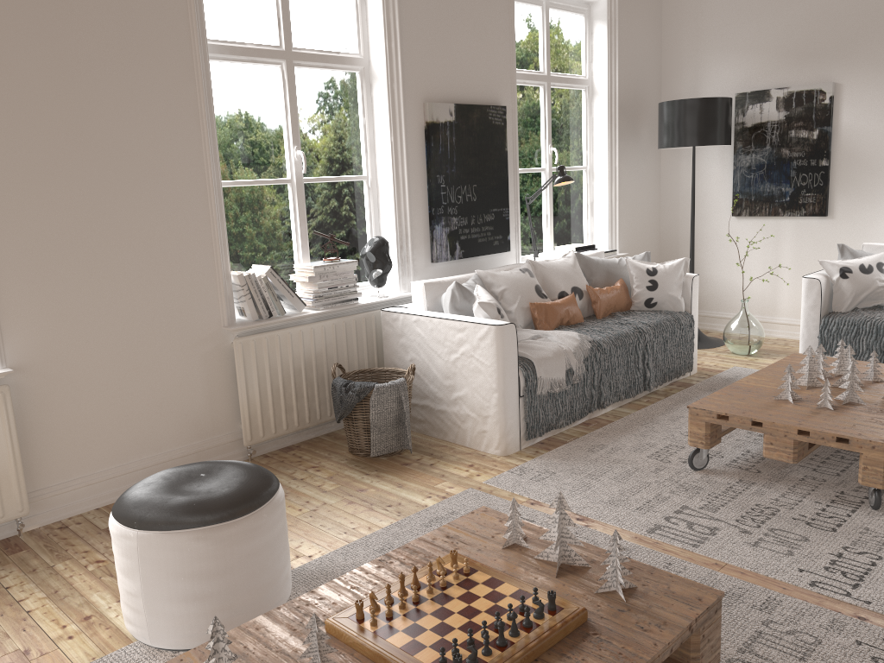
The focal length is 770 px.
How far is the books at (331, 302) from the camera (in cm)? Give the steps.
Endpoints: (305, 305), (358, 301)
Physical size: about 28.1 cm
Apparent size = sqrt((358 - 305)^2 + (305 - 301)^2) = 53 px
Distance = focal length * physical size / apparent size = 770 * 28.1 / 53 = 408.2 cm
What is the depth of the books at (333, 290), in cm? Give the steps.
Endpoints: (303, 292), (357, 287)
Physical size: about 28.7 cm
Apparent size = sqrt((357 - 303)^2 + (292 - 287)^2) = 54 px
Distance = focal length * physical size / apparent size = 770 * 28.7 / 54 = 409.2 cm
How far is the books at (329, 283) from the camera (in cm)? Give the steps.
Endpoints: (297, 284), (356, 280)
Physical size: about 31.4 cm
Apparent size = sqrt((356 - 297)^2 + (284 - 280)^2) = 59 px
Distance = focal length * physical size / apparent size = 770 * 31.4 / 59 = 409.8 cm
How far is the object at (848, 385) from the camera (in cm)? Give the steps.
Endpoints: (854, 360), (860, 404)
Physical size: about 18.5 cm
Apparent size = sqrt((860 - 854)^2 + (404 - 360)^2) = 44 px
Distance = focal length * physical size / apparent size = 770 * 18.5 / 44 = 323.8 cm
